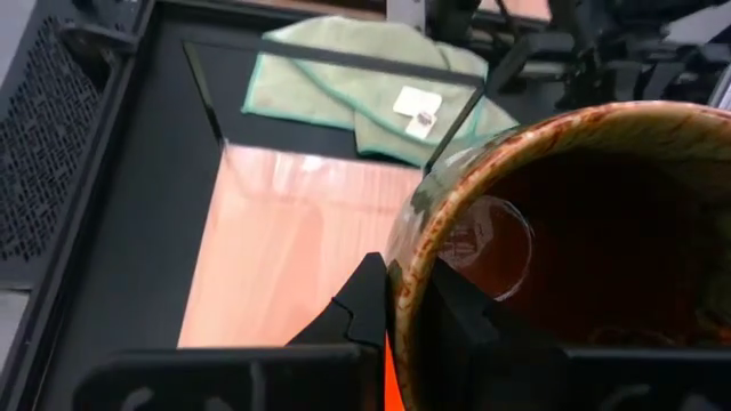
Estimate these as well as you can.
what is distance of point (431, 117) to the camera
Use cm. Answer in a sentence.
The camera is separated from point (431, 117) by 41.3 centimeters.
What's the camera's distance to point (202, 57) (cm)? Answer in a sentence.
The camera sees point (202, 57) at a depth of 41.8 centimeters.
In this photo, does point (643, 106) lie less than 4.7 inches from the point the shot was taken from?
yes
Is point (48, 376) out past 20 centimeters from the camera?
yes
